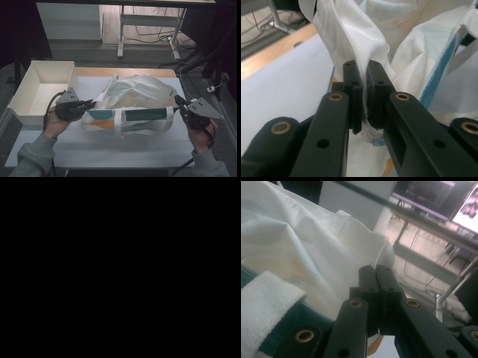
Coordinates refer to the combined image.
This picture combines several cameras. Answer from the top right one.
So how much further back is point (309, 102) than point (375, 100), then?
About 24.0 centimeters.

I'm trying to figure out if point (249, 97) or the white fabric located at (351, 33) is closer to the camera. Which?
The white fabric located at (351, 33).

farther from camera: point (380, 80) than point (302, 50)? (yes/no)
No.

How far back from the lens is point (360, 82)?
About 9.1 centimeters.

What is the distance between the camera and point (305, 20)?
About 195.6 centimeters.

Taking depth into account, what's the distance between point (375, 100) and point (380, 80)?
About 1.2 centimeters.

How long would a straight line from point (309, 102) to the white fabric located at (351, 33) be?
About 23.3 centimeters.

